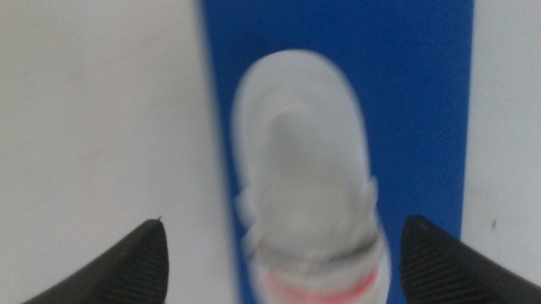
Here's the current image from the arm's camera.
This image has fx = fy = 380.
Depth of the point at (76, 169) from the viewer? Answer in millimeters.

162 millimeters

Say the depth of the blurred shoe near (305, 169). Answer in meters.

0.156 meters

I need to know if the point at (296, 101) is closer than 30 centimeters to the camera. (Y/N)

Y

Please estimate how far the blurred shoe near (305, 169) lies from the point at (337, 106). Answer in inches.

1.1 inches

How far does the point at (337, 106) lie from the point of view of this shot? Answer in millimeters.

155 millimeters

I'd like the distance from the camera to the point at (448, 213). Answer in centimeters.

17.4 centimeters

